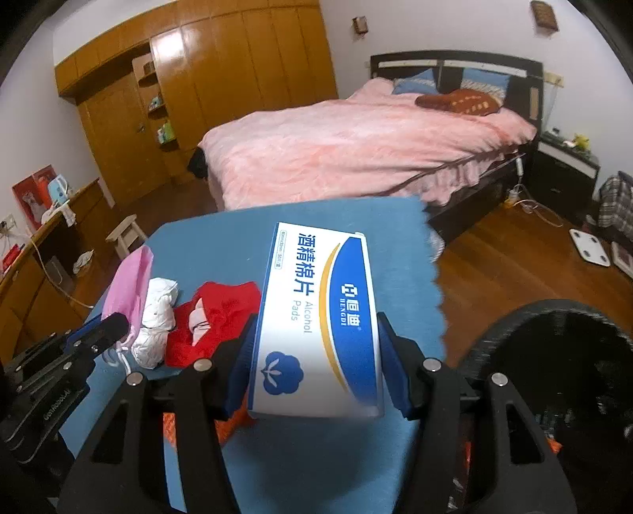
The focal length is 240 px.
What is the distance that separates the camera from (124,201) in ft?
8.697

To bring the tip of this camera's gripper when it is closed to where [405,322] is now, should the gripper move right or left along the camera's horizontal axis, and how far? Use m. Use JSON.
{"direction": "right", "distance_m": 0.087}

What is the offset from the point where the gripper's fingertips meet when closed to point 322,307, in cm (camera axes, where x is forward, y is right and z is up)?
(-2.2, 0.1, 1.5)

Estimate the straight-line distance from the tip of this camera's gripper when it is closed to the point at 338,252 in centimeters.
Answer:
4.2

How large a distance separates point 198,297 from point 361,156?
56.0 cm

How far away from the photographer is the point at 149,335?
21.5 centimetres

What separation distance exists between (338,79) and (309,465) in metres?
3.767

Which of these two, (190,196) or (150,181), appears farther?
(150,181)

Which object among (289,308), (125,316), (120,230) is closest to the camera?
(289,308)

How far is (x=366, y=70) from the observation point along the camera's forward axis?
2.257 m

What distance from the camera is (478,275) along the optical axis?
2.737ft

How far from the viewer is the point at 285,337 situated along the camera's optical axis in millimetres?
95

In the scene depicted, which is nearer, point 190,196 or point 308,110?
point 308,110

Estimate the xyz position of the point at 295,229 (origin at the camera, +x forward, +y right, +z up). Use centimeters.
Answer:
(13.6, -1.3, 1.7)

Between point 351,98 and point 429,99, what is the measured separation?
1.079 meters

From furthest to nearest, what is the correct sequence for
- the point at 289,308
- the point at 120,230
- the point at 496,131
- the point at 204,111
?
the point at 204,111, the point at 120,230, the point at 496,131, the point at 289,308

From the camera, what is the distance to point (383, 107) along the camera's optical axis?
1.236m

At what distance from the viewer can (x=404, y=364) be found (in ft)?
0.252

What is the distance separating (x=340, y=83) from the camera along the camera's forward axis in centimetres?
276.0

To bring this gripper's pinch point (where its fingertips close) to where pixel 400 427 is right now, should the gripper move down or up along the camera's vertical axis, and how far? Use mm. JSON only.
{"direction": "down", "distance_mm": 95}

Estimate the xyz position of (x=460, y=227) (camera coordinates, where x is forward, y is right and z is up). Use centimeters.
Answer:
(97.8, 65.9, 14.9)

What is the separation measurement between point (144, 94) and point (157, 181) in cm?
131.6

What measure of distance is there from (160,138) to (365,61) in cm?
267.3

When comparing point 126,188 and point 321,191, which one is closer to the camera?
point 321,191

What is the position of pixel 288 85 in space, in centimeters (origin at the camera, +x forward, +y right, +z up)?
(256.7, -38.9, 229.0)

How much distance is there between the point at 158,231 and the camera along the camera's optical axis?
1.653 feet

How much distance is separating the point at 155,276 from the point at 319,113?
1.355m
